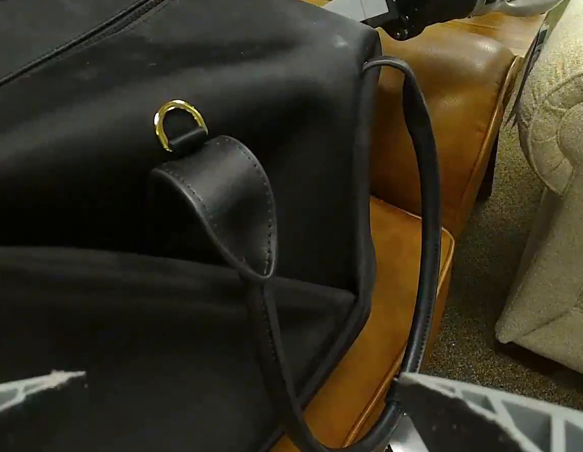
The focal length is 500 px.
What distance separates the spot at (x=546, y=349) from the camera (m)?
I'd estimate 0.968 m.
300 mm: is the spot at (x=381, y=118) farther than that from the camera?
yes
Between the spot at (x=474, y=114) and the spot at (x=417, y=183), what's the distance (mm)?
The distance is about 102 mm.
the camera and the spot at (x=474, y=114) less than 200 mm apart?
no
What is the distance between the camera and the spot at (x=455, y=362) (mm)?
1009 mm from the camera.
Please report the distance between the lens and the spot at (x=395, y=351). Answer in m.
It's about 0.476 m away.
